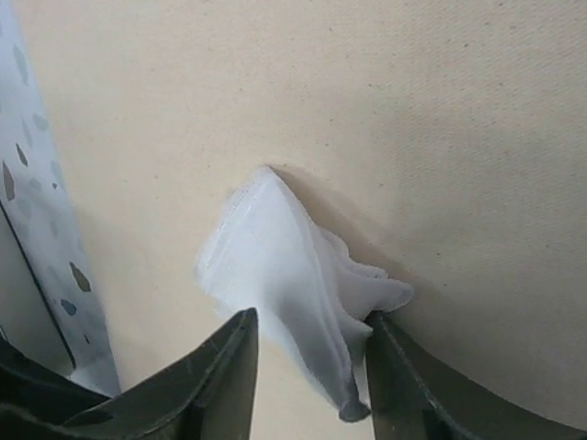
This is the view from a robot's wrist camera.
[INFO] true distance point [347, 181] to point [455, 284]: 3.8 cm.
[INFO] point [455, 284] z-depth: 12.4 cm.
[INFO] point [60, 87] depth: 21.9 cm.
[INFO] camera distance difference point [135, 352] vs point [347, 181]: 12.7 cm.
[INFO] point [136, 229] depth value: 21.8 cm.
[INFO] point [431, 316] z distance from camera: 13.2 cm.
